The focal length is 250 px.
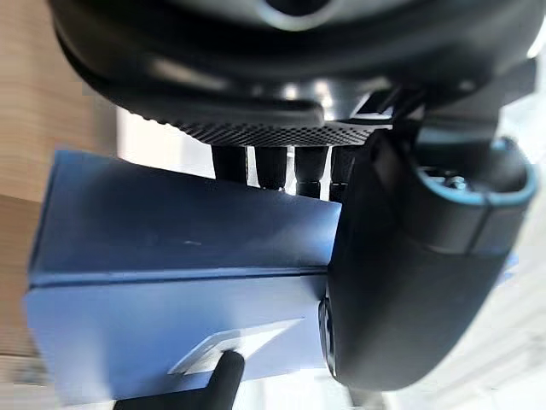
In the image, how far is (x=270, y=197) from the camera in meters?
0.102

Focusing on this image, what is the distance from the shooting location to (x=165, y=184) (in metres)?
0.086

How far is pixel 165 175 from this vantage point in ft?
0.292

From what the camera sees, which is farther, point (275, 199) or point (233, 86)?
point (275, 199)

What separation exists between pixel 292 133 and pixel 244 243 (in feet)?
0.118

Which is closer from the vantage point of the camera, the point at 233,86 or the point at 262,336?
the point at 233,86

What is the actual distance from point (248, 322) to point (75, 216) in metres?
0.060

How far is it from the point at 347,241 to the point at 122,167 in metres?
0.075

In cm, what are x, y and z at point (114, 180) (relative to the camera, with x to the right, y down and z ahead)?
(-5.2, -1.1, 7.8)

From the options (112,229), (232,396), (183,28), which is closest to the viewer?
(183,28)

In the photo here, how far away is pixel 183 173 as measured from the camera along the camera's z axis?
9.3cm

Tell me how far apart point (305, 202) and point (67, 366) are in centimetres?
9.6

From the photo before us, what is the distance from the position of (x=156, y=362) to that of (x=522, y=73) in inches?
5.07

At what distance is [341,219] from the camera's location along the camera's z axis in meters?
0.065

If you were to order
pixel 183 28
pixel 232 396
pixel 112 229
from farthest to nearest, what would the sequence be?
pixel 232 396 > pixel 112 229 > pixel 183 28

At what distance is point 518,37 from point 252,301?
8.3 centimetres

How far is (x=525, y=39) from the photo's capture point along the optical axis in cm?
4.0

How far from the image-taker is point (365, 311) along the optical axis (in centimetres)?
5.9

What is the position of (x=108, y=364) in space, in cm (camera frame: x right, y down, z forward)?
(-6.0, 5.0, 8.6)

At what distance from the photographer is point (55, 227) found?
2.42 inches

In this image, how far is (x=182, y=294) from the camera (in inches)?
2.75

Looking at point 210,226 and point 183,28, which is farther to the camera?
point 210,226

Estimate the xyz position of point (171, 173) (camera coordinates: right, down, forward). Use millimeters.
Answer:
(-40, -15, 90)
